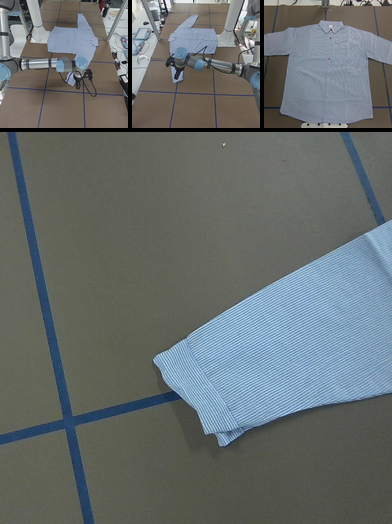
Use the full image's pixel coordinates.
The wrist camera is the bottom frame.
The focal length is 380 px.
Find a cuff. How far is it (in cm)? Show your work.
Pixel: (202, 396)
Endpoints: (167, 349), (230, 442)
Span in the image = √((230 - 167)² + (442 - 349)²) = 112 px
Physical span ≈ 11.4 cm
Distance from the camera = focal length · physical span / span in the image = 380 · 11.4 / 112 = 38.7 cm
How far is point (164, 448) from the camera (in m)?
0.394
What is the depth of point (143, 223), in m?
0.444
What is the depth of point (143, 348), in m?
0.415
